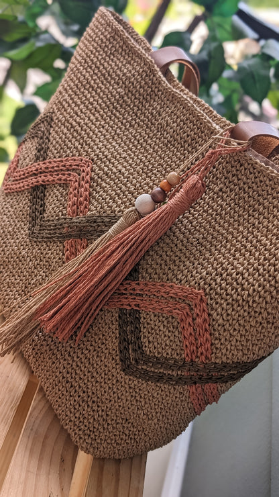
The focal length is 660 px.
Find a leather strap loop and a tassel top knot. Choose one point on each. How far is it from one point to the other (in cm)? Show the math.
Leather strap loop: at (180, 58), depth ~ 62.1 cm
Tassel top knot: at (187, 195), depth ~ 53.1 cm
Difference in the image plane ~ 13.7 cm
Depth difference = 62.1 - 53.1 = 9.0 cm
Straight-line distance = sqrt(difference in the image plane**2 + depth difference**2) = sqrt(13.7**2 + 9.0**2) = 16.4 cm
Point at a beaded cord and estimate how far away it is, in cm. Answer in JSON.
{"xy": [176, 178], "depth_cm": 54.3}
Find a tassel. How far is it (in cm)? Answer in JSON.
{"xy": [110, 267], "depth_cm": 53.4}
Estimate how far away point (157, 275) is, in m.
0.544
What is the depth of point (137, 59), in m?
0.622
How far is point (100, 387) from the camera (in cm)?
55.8
